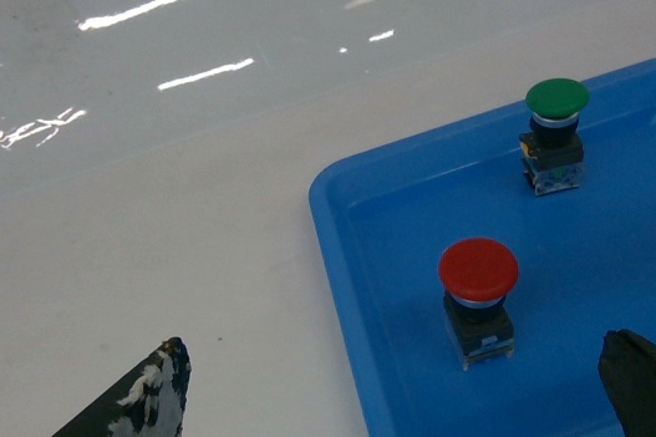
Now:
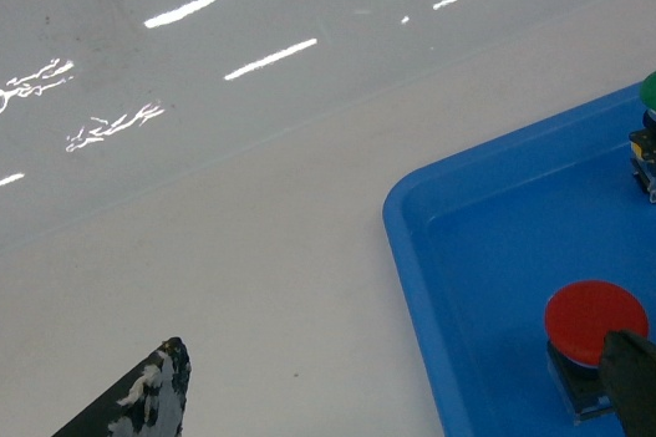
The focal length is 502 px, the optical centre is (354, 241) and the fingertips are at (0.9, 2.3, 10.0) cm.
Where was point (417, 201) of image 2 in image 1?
[340, 187]
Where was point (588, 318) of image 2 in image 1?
[474, 265]
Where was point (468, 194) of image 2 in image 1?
[386, 184]
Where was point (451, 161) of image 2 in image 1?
[372, 153]
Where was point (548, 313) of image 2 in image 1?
[443, 262]
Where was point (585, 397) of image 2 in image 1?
[470, 339]
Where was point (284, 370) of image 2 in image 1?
[208, 335]
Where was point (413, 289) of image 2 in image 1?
[334, 262]
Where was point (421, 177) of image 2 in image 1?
[344, 166]
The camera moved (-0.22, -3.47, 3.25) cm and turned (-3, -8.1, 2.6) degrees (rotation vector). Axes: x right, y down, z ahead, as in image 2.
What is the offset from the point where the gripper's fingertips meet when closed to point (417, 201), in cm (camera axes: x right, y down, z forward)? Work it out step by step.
Same point in image 1: (340, 187)
Lens distortion: small
With the camera's turn undone = (340, 187) rotated by (3, 8.1, -2.6) degrees = (408, 159)
Parallax in y = 159 − 201 = -42 px
Pixels from centre = 159 − 241 = -82 px
Depth = (focal length × move down − pixels from centre × move ahead) ÷ parallax = (502 × (-3.47) − (-82) × 3.25) ÷ (-42) = (-1741.94 − (-266.5)) ÷ (-42) = -1475.44 ÷ (-42) = 35.1 cm
Right of the camera = (x − centre x) × depth ÷ focal length = (417 − 354) × 35.1 ÷ 502 = 4.4 cm
Down from the camera = (y − centre y) × depth ÷ focal length = (201 − 241) × 35.1 ÷ 502 = -2.8 cm
Offset = (right, down, depth) − fingertips = (4.4, -2.8, 35.1) − (0.9, 2.3, 10.0) = (3.5, -5.1, 25.1) cm
Would the fingertips close on that exact spot? no
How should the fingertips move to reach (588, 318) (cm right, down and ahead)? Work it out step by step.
Same point in image 1: (474, 265)
Lens distortion: small
With the camera's turn undone = (474, 265) rotated by (3, 8.1, -2.6) degrees = (552, 232)
Parallax in y = 232 − 318 = -86 px
Pixels from centre = 232 − 241 = -9 px
Depth = (focal length × move down − pixels from centre × move ahead) ÷ parallax = (502 × (-3.47) − (-9) × 3.25) ÷ (-86) = (-1741.94 − (-29.25)) ÷ (-86) = -1712.69 ÷ (-86) = 19.9 cm
Right of the camera = (x − centre x) × depth ÷ focal length = (588 − 354) × 19.9 ÷ 502 = 9.3 cm
Down from the camera = (y − centre y) × depth ÷ focal length = (318 − 241) × 19.9 ÷ 502 = 3.1 cm
Offset = (right, down, depth) − fingertips = (9.3, 3.1, 19.9) − (0.9, 2.3, 10.0) = (8.4, 0.8, 9.9) cm
Would the fingertips close on that exact spot? no
